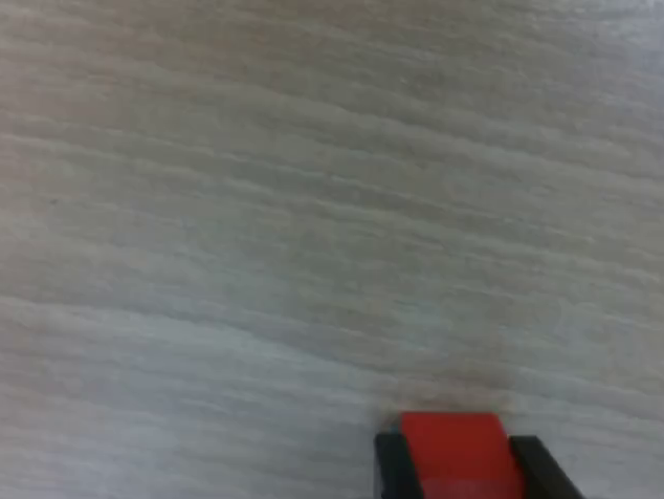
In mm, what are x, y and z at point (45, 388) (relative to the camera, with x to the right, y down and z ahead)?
(-75, 36, 169)

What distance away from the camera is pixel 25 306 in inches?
6.32

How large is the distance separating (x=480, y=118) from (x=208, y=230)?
0.222 feet

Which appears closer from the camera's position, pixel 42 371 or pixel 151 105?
pixel 151 105

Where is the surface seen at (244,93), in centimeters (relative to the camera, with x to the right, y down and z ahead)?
(-1.9, -3.4, 14.2)

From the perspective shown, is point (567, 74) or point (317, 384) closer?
point (567, 74)

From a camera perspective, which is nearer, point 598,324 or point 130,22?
point 130,22

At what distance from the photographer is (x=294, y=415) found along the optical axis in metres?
0.17

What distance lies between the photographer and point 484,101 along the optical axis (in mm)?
142

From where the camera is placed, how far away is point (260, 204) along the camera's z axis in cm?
15.1

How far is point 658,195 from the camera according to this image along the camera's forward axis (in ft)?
0.49

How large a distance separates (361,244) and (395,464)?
51mm

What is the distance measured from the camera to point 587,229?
0.497ft

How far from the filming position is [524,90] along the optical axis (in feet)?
0.46

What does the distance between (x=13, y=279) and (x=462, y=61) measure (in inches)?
4.65

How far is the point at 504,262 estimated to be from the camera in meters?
0.15

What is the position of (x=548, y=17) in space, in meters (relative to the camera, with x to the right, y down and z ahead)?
(0.045, -0.049, 0.136)

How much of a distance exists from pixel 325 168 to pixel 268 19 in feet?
0.11

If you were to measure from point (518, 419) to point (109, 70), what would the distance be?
0.432 feet

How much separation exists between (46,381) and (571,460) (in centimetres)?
14.0

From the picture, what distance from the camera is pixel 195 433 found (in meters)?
0.17
